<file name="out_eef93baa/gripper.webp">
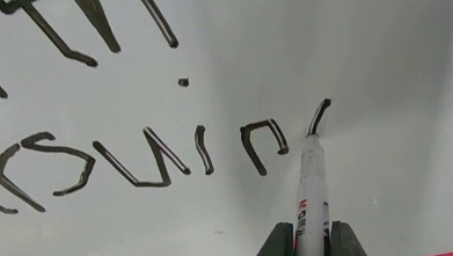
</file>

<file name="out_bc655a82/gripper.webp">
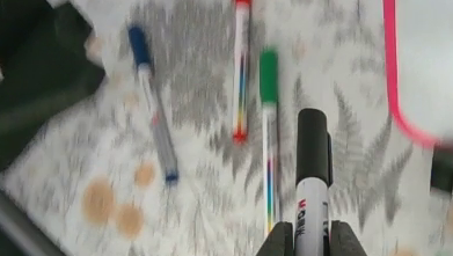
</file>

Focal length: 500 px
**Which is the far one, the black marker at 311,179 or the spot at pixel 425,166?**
The spot at pixel 425,166

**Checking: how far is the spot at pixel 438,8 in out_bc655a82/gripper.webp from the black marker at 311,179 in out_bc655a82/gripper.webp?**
124 millimeters

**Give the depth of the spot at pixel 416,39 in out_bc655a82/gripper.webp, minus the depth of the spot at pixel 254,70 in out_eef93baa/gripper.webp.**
68 millimeters

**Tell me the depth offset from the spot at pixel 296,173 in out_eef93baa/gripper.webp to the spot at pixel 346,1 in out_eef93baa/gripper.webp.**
-50 millimeters

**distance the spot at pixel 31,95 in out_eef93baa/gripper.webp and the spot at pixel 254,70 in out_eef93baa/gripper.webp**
74 millimeters

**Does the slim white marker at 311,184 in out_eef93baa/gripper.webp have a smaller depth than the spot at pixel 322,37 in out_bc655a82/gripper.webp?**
Yes

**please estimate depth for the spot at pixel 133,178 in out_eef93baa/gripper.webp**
204 millimeters

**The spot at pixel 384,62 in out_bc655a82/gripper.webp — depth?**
314 millimeters

